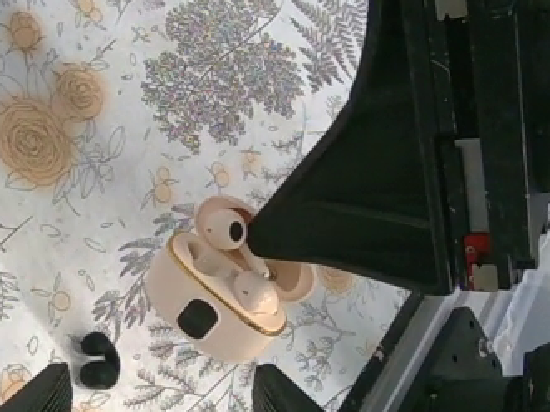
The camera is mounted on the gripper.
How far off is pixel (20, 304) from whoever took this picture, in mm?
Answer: around 304 millimeters
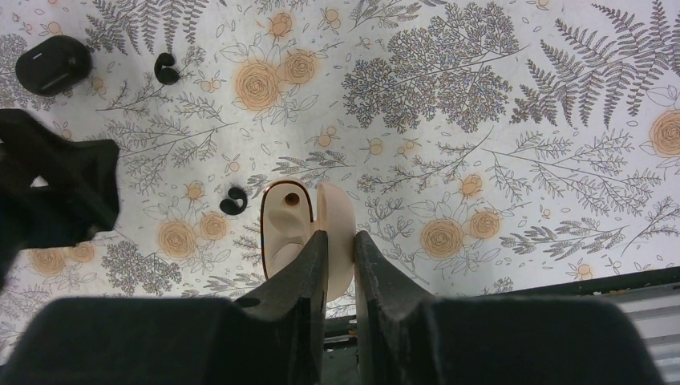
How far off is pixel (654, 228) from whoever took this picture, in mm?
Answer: around 310 millimeters
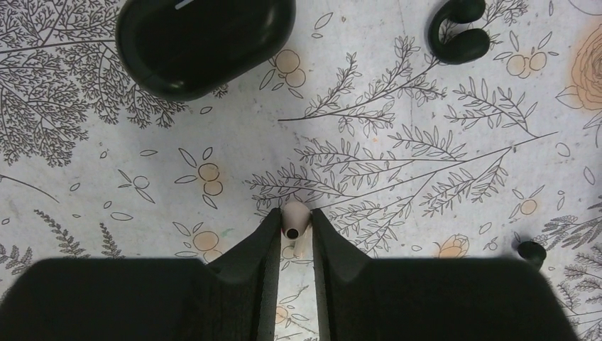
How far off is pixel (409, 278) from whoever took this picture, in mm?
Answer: around 33 millimeters
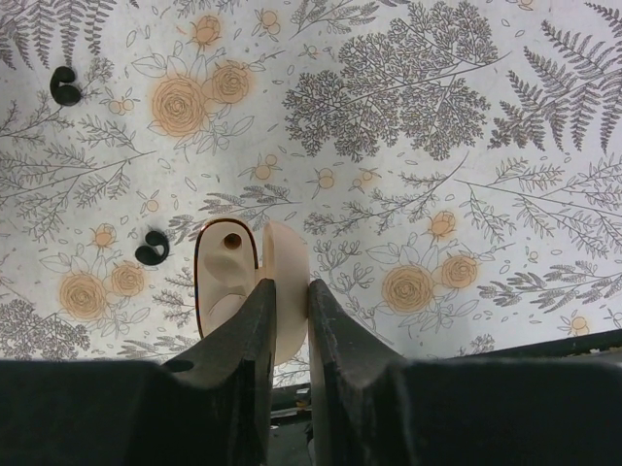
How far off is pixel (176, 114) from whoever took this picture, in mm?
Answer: around 305 millimeters
